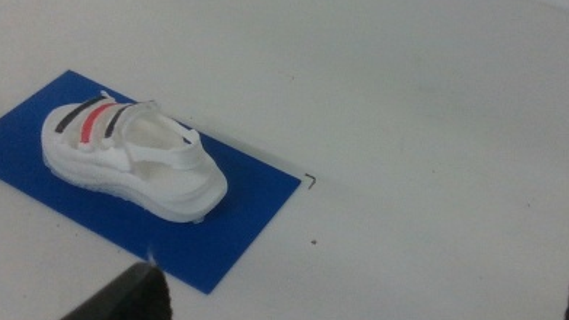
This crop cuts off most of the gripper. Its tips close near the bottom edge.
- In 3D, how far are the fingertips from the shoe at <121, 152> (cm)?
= 27.8
